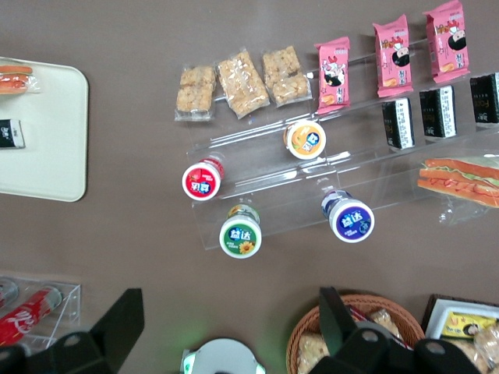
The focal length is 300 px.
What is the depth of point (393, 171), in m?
0.595
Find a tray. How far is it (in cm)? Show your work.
Pixel: (47, 169)
Endpoints: (44, 63), (44, 198)
Apparent span = 198 - 63 = 135 px
True span ≈ 26.7 cm
Depth = focal length * true span / apparent span = 300 * 26.7 / 135 = 59.3 cm
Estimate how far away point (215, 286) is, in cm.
65.7
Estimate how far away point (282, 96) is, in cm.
52.1
